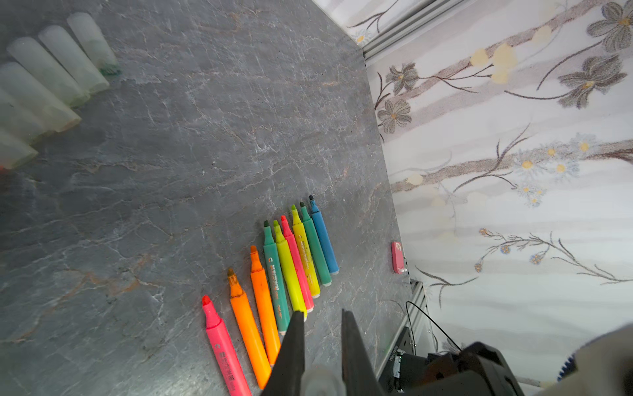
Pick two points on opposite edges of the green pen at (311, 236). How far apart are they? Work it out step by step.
Physical span: about 12.1 cm
Endpoints: (300, 202), (328, 286)
Span in pixels = sqrt((328 - 300)^2 + (286 - 202)^2) = 89 px
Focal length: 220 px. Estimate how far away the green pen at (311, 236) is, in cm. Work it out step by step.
Depth = focal length * physical span / span in pixels = 220 * 12.1 / 89 = 29.9 cm
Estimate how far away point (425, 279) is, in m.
0.722
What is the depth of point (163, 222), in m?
0.185
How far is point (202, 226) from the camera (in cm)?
21.0
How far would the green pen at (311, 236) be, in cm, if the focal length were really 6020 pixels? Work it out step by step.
Depth = focal length * physical span / span in pixels = 6020 * 12.1 / 89 = 818.4 cm
